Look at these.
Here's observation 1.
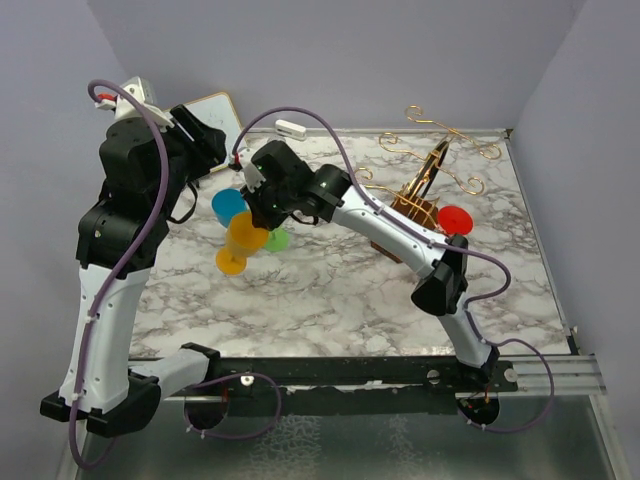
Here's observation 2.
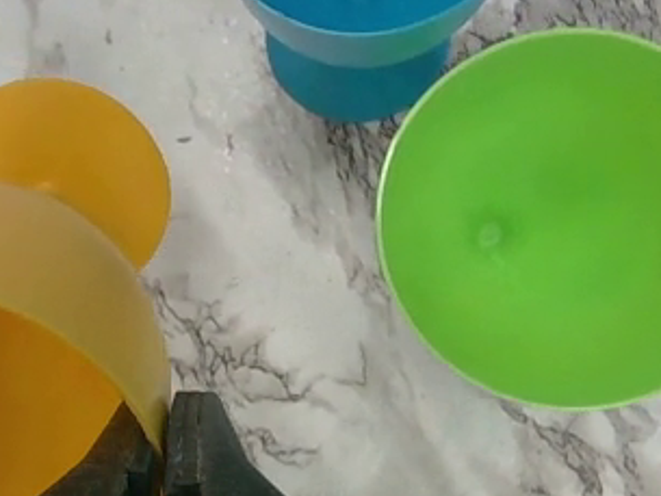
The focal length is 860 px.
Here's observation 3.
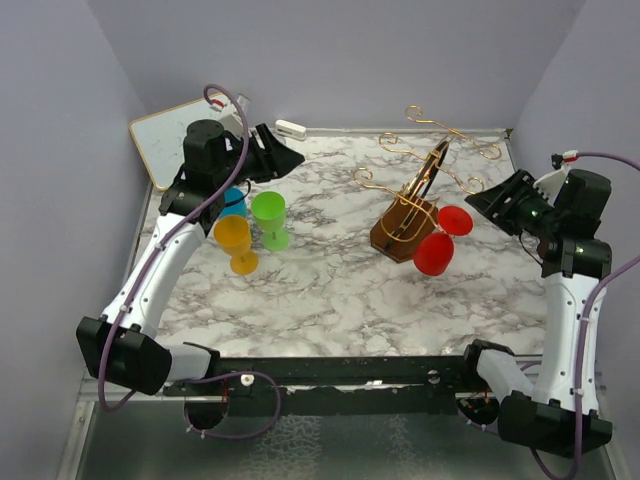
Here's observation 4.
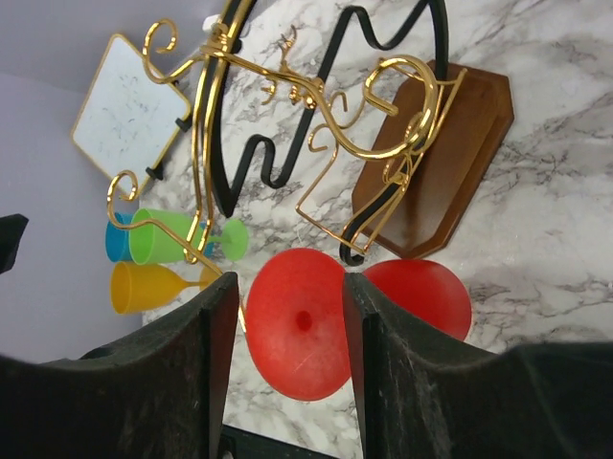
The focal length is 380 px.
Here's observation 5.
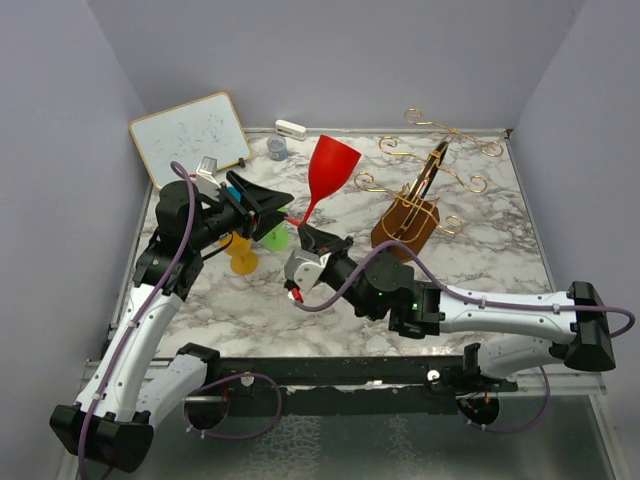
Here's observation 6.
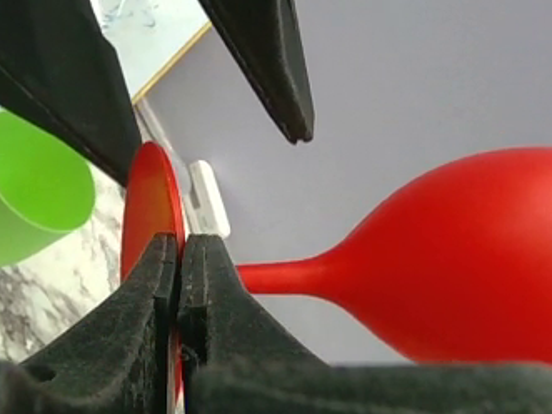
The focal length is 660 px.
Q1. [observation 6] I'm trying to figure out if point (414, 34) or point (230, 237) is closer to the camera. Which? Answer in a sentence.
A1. That would be point (414, 34).

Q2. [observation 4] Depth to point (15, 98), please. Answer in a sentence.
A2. That's 814 millimetres.

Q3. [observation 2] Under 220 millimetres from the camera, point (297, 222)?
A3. No.

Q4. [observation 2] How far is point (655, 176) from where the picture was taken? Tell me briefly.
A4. 226 millimetres, roughly.

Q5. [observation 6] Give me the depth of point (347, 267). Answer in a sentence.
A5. It's 191 millimetres away.

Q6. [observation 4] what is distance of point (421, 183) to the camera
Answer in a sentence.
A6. I'd say 418 millimetres.

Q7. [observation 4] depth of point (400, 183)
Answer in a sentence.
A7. The camera is 407 millimetres from point (400, 183).

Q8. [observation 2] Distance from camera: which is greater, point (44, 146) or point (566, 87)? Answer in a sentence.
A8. Point (44, 146) is the more distant one.

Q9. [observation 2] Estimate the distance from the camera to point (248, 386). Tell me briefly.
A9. 361 millimetres, roughly.

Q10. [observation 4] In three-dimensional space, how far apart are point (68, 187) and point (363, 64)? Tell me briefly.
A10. 734 millimetres or so.

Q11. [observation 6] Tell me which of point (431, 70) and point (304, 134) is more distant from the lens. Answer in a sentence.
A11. That's point (431, 70).

